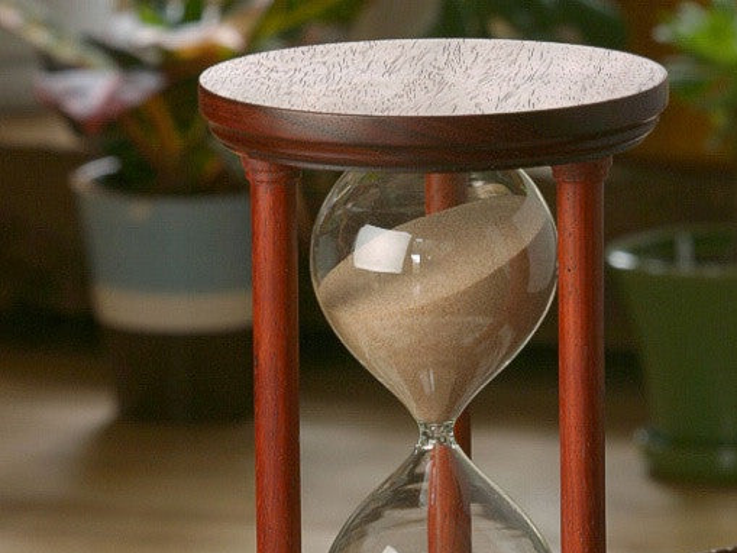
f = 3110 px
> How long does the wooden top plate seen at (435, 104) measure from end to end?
15.2 centimeters
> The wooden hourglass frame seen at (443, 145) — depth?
99.5 centimeters
